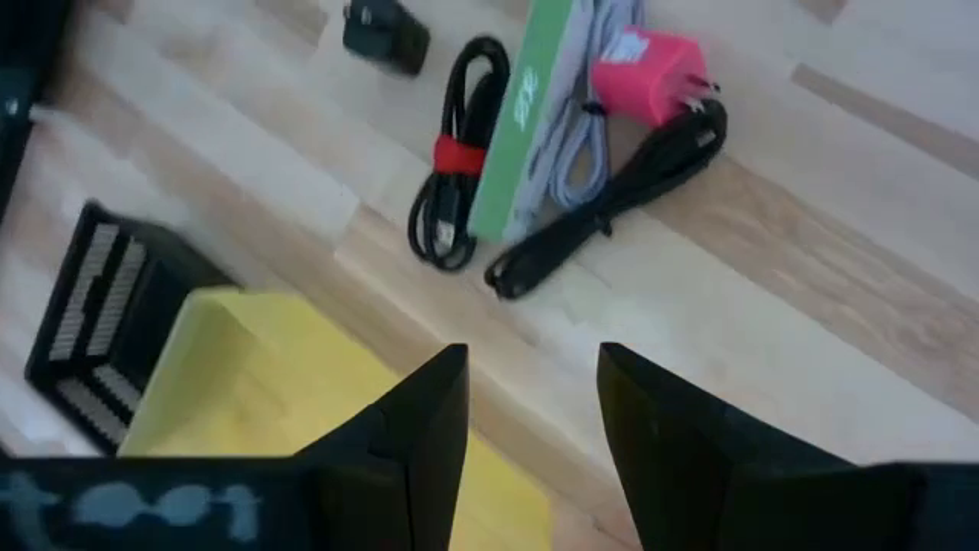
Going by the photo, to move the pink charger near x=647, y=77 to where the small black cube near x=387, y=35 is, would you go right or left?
left

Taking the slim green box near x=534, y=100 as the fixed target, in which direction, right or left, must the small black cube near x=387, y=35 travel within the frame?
right

